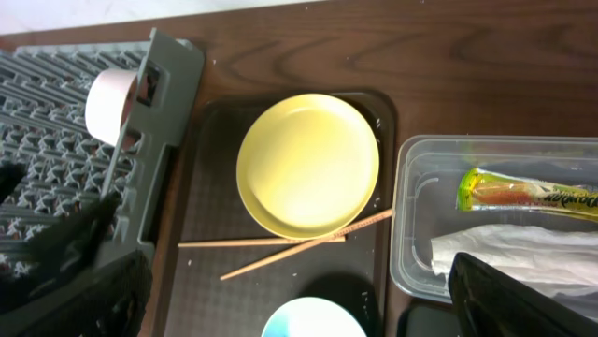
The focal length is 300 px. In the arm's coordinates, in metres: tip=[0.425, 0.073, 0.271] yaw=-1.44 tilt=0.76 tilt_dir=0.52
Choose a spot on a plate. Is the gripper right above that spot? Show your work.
Plate: pixel (308, 162)
Where the gripper would land: (378, 257)
Error right in the picture ≈ -0.081 m
Error up in the picture ≈ 0.118 m
Picture right, in the arm's axes = (cos(yaw), sin(yaw)) = (cos(-1.44), sin(-1.44)) = (0.130, -0.991)
Picture up, in the arm's axes = (-sin(yaw), cos(yaw)) = (0.991, 0.130)
Move = error right * picture right + error up * picture up = -0.081 * (0.130, -0.991) + 0.118 * (0.991, 0.130) = (0.106, 0.096) m
Target = tip + move = (0.425, 0.073) + (0.106, 0.096) = (0.531, 0.169) m
Distance to move = sqrt(0.106^2 + 0.096^2) = 0.143 m
Lined up (within 0.02 m)? 0.143 >= 0.02, so no
